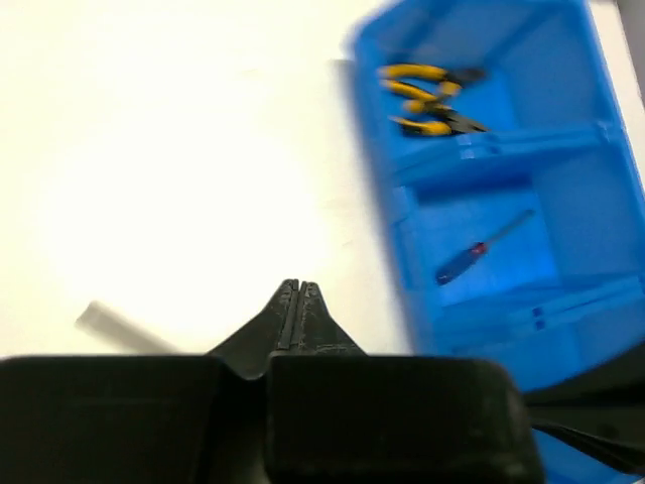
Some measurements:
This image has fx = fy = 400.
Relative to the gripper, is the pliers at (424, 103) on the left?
No
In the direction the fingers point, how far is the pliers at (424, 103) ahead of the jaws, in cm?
32.4 centimetres
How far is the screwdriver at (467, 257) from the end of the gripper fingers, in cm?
34.2 centimetres
